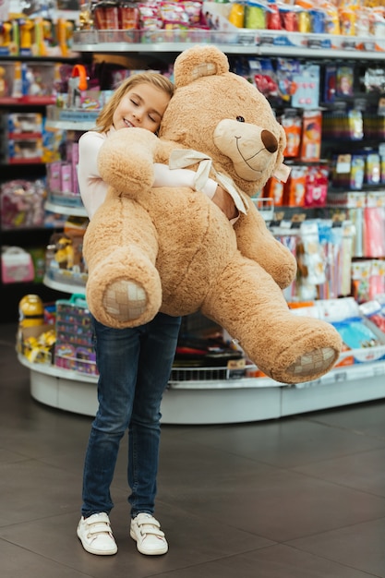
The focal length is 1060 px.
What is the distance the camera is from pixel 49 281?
5133 millimetres

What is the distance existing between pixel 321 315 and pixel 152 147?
2.31 m

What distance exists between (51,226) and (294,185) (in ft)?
9.04

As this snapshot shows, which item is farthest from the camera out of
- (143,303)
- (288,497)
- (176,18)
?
(176,18)

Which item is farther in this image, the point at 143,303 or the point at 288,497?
the point at 288,497

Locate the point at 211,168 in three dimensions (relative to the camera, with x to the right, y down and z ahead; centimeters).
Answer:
(6, -35, 312)

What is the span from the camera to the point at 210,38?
4617 millimetres

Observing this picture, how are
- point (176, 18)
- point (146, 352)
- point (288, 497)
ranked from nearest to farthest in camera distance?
point (146, 352)
point (288, 497)
point (176, 18)

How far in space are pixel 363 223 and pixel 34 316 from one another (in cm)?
173

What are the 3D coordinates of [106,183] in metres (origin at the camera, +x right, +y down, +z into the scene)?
(-0.25, -0.31, 3.08)

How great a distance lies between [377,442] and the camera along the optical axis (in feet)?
15.2

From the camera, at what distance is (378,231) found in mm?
5461

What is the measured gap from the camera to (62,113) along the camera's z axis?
16.0 feet

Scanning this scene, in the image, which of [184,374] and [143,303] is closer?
[143,303]

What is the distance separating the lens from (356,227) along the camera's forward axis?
17.7 feet

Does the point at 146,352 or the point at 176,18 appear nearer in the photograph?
the point at 146,352

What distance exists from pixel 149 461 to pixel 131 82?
1.15 meters

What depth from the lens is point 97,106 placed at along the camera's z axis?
4738 millimetres

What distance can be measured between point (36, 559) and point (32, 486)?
71 centimetres

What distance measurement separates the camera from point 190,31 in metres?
4.57

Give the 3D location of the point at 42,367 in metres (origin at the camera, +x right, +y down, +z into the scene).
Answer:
(-0.70, 0.37, 4.95)

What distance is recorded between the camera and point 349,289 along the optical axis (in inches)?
212

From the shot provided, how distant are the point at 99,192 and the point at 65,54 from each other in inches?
172
